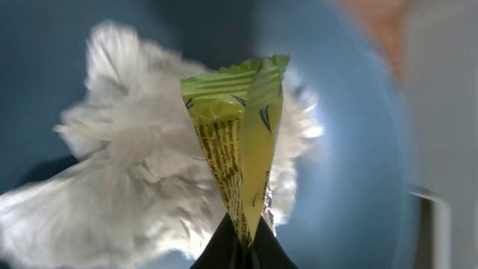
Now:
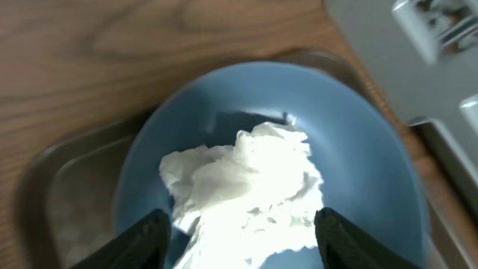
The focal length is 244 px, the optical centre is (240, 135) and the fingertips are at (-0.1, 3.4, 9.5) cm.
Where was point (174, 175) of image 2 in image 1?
[112, 65]
